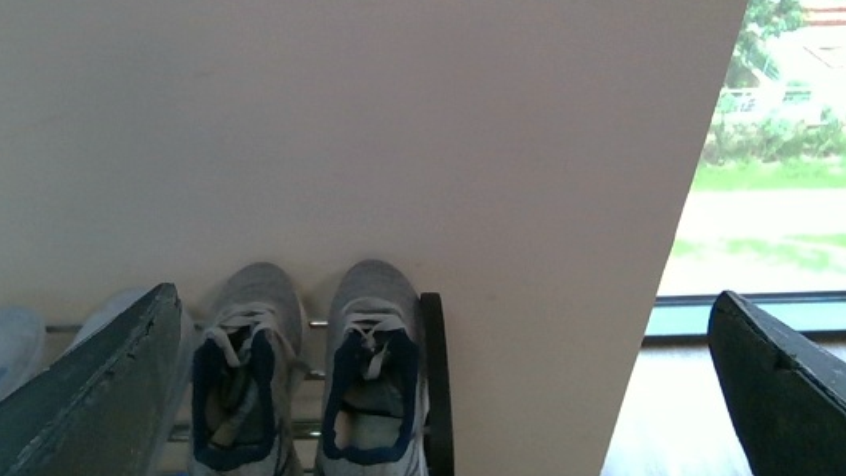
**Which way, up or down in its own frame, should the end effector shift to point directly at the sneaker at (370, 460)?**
down

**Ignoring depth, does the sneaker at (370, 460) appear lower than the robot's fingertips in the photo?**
yes

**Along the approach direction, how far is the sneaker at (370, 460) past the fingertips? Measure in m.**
0.202

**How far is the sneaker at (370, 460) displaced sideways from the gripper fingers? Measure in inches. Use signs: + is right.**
-1.0

